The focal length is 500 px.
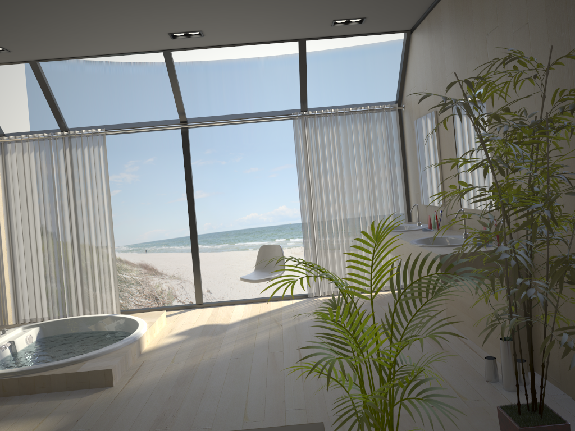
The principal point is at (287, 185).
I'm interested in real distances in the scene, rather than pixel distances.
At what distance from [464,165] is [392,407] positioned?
98.5 inches

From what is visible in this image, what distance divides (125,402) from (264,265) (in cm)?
239

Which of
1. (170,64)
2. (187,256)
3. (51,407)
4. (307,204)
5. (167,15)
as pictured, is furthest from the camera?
(187,256)

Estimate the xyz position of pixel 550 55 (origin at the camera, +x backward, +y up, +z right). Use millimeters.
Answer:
(-1955, 513, 1035)

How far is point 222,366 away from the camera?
12.0 ft

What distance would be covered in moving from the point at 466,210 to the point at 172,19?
2881 millimetres

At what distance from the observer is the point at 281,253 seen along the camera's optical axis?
5.27 m

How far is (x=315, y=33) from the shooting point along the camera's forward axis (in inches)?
192

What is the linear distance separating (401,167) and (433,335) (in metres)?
4.05

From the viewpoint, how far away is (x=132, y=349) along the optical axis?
12.8 feet

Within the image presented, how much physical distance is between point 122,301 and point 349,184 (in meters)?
11.4

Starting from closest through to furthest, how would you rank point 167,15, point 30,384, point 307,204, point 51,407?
point 51,407 → point 30,384 → point 167,15 → point 307,204

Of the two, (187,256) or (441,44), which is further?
(187,256)

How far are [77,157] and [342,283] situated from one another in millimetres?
4311

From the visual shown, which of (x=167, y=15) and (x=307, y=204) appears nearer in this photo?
(x=167, y=15)

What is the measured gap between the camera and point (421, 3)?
4276 millimetres

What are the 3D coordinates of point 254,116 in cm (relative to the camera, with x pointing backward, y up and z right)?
(-565, 79, -37)

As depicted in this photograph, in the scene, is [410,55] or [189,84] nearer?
[410,55]

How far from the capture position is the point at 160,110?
610 inches

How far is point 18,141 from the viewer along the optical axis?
5.50 m

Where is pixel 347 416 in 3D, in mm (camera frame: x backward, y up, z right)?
(-2711, -1257, 326)

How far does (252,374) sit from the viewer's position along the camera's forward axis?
3.44 metres

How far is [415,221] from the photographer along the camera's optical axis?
18.1ft
